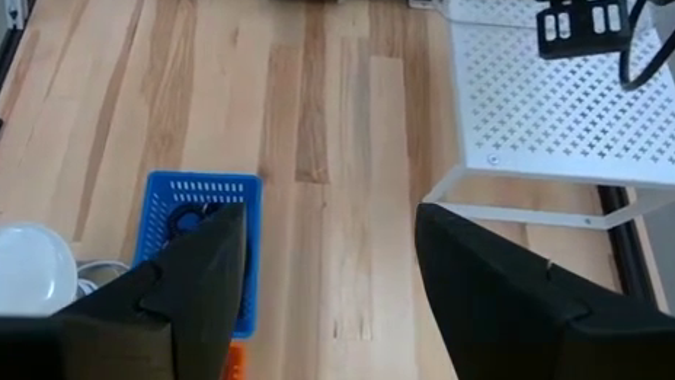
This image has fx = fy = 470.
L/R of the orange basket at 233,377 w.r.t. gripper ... left
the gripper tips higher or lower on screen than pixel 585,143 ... lower
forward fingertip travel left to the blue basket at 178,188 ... 350mm
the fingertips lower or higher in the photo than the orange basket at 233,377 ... higher
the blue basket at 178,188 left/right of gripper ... left
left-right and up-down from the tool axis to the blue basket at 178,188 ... left: 127mm, down: 164mm
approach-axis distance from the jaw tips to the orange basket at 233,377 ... 221mm
